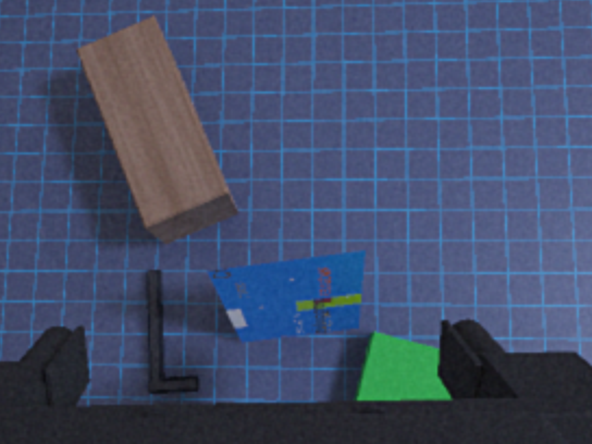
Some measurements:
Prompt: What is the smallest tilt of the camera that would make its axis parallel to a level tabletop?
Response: 77°

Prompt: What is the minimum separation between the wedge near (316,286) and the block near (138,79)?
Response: 31 millimeters

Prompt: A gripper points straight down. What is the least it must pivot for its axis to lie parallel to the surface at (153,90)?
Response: 90°

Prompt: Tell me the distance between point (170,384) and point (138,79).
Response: 118 millimeters

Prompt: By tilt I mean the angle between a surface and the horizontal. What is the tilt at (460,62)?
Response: 0°

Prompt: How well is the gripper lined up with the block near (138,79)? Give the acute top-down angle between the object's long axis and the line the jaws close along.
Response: 68°

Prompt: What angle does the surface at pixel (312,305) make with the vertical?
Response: 15°

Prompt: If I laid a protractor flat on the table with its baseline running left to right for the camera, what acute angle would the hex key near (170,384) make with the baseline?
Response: 86°

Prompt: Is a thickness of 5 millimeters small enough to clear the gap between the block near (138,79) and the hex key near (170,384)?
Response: Yes

